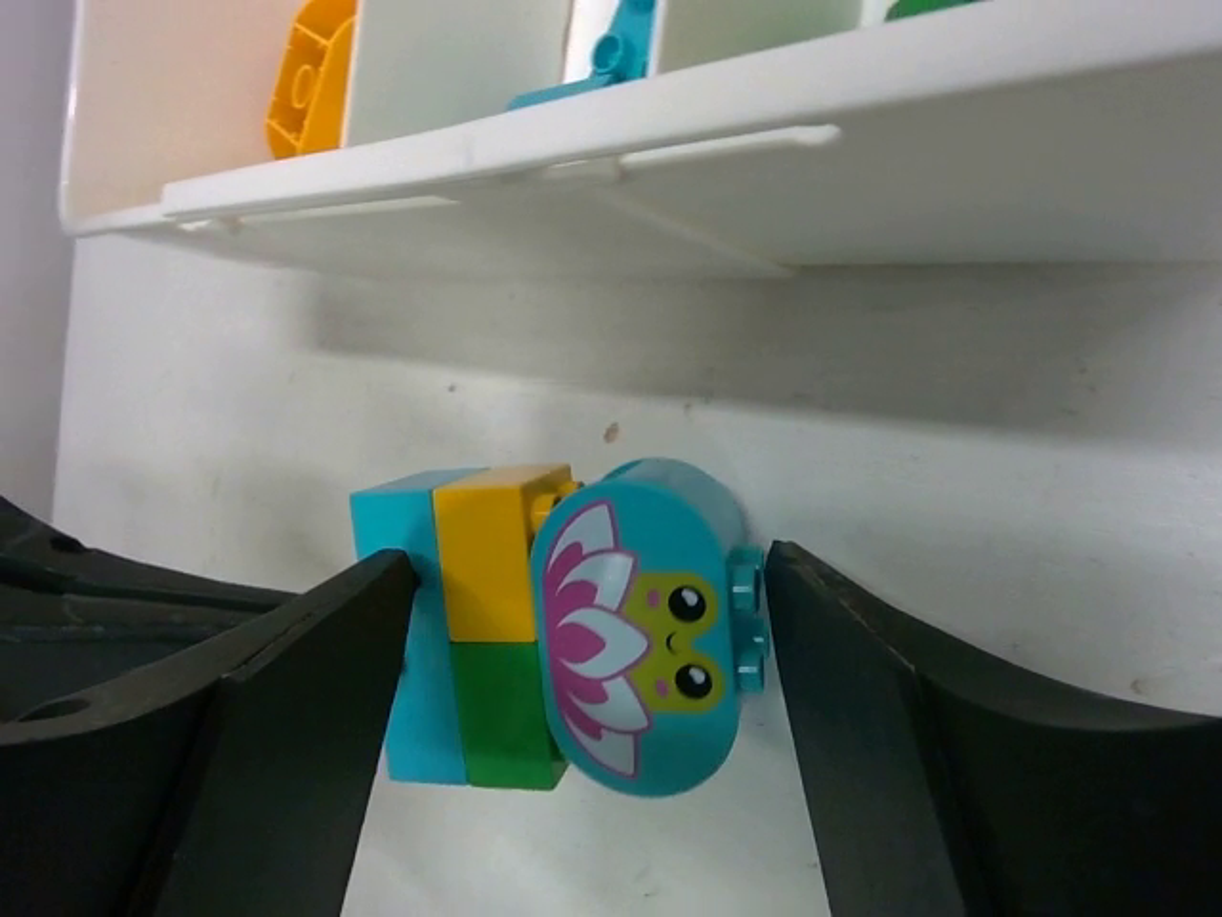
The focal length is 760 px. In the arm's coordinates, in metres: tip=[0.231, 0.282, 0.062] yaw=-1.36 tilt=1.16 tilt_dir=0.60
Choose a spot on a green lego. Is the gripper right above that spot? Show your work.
Green lego: at (510, 753)
Going straight down, the gripper lands at: (588, 561)
Offset right in the image ≈ -0.015 m
Offset up in the image ≈ -0.038 m
Image right, in the arm's axes = (cos(yaw), sin(yaw)) = (cos(-1.36), sin(-1.36)) = (0.209, -0.978)
Image up, in the arm's axes = (-sin(yaw), cos(yaw)) = (0.978, 0.209)
Move = offset right * image right + offset up * image up = -0.015 * (0.209, -0.978) + (-0.038) * (0.978, 0.209) = (-0.040, 0.007) m
Goal = tip + move = (0.231, 0.282) + (-0.040, 0.007) = (0.191, 0.289) m
Distance to move = sqrt((-0.040)^2 + 0.007^2) = 0.041 m
Lined up (within 0.02 m)? 0.041 >= 0.02, so no
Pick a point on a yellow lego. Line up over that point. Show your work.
Yellow lego: at (489, 511)
Going straight down, the gripper lands at: (588, 561)
Offset right in the image ≈ -0.008 m
Offset up in the image ≈ 0.010 m
Image right, in the arm's axes = (cos(yaw), sin(yaw)) = (cos(-1.36), sin(-1.36)) = (0.209, -0.978)
Image up, in the arm's axes = (-sin(yaw), cos(yaw)) = (0.978, 0.209)
Move = offset right * image right + offset up * image up = -0.008 * (0.209, -0.978) + 0.010 * (0.978, 0.209) = (0.008, 0.010) m
Goal = tip + move = (0.231, 0.282) + (0.008, 0.010) = (0.239, 0.292) m
Distance to move = sqrt(0.008^2 + 0.010^2) = 0.013 m
Lined up to begin with (within 0.02 m)? 0.013 < 0.02, so yes
